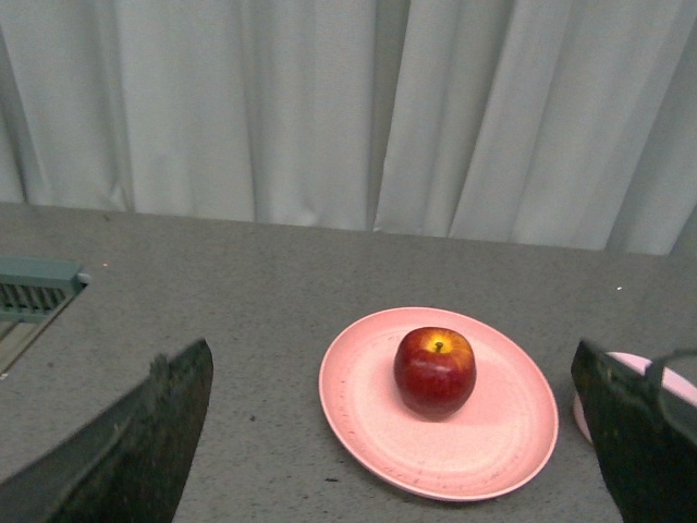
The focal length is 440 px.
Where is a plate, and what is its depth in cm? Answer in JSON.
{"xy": [370, 420], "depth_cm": 41.1}
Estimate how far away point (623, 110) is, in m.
0.604
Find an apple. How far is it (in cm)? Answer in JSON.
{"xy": [435, 372], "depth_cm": 38.1}
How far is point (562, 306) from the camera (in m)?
0.591
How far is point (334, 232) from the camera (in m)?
0.721
